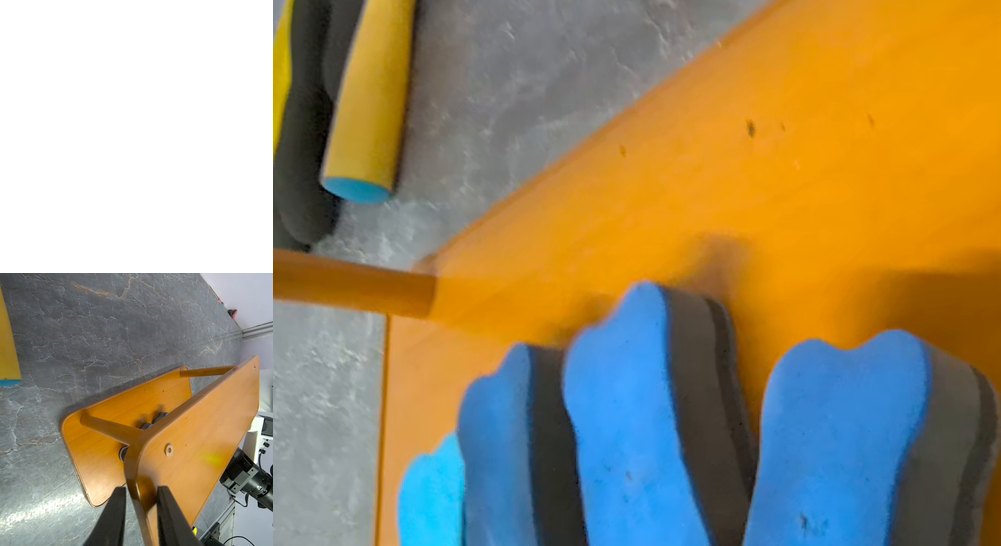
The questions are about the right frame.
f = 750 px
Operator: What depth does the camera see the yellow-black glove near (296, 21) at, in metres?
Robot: 0.415 metres
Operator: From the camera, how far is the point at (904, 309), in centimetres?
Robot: 14.1 centimetres
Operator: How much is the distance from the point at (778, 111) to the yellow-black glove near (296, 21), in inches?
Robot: 12.1 inches
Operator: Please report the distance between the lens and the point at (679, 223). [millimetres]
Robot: 202 millimetres
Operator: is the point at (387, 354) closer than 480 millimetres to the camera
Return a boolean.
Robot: true
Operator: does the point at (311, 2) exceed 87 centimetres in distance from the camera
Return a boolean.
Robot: false
